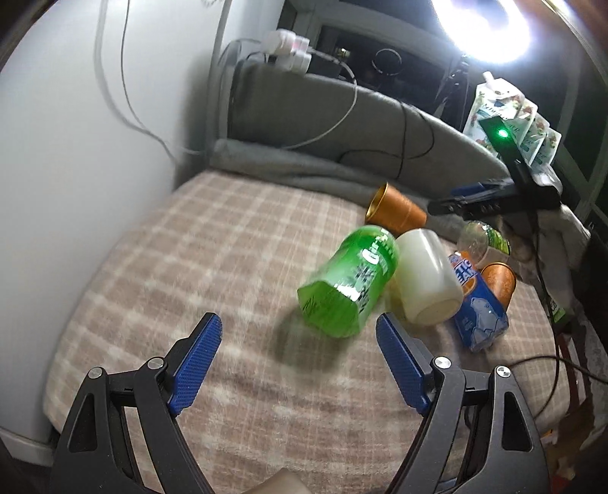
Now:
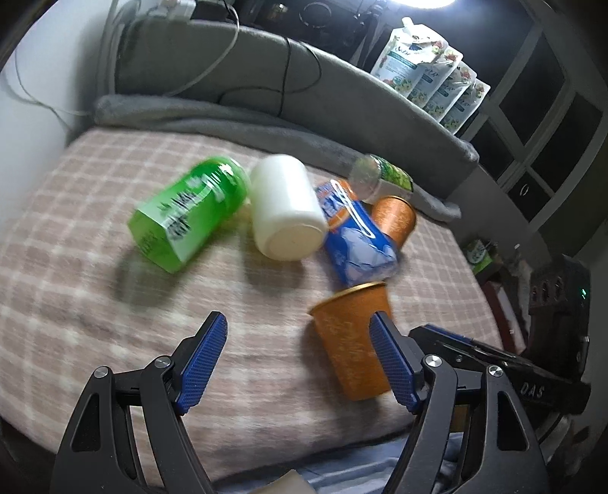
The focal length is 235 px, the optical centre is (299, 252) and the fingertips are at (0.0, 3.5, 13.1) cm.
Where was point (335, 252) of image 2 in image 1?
[463, 318]
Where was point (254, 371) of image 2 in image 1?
[404, 423]
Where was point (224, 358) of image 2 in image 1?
[382, 413]
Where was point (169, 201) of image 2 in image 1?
[351, 274]
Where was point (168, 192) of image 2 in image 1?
[343, 262]
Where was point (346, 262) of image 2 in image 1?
[474, 328]
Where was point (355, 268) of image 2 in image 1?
[480, 333]
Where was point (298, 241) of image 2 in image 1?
[440, 312]
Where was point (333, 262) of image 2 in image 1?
[457, 326]
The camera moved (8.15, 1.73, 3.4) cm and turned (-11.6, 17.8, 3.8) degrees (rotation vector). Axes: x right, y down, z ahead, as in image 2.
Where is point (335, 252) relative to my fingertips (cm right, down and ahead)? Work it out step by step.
Match in image 1: (463, 318)
Lens distortion: too large to triangulate
Estimated depth ≈ 24.8 cm
Right of the camera = (x - centre x) · depth / focal length = (335 - 299) · 24.8 / 235 = 3.8 cm
Down from the camera = (y - centre y) · depth / focal length = (252 - 252) · 24.8 / 235 = 0.0 cm
Offset = (right, down, depth) - fingertips = (3.8, 0.0, 24.8) - (0.0, 3.5, 13.1) = (3.8, -3.5, 11.7) cm
Between the fingers? no
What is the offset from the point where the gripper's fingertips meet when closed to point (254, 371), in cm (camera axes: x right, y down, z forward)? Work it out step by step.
Match in image 1: (404, 423)
Lens distortion: too large to triangulate
Estimated depth ≈ 16.4 cm
Right of the camera ≈ -3.5 cm
Down from the camera ≈ 9.2 cm
Offset = (right, down, depth) - fingertips = (-3.5, 9.2, 16.4) - (0.0, 3.5, 13.1) = (-3.5, 5.7, 3.3) cm
Between the fingers? no
